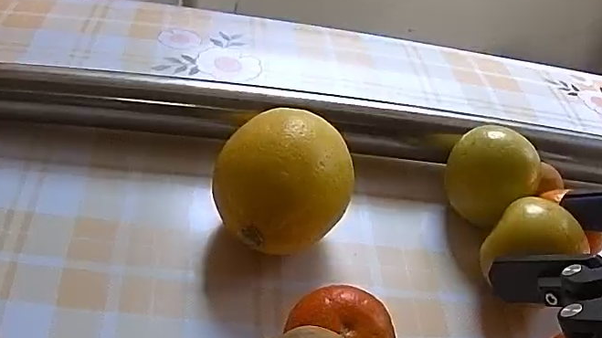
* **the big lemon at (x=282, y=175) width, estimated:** 2.1 in.
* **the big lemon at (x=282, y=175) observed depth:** 10.1 in.
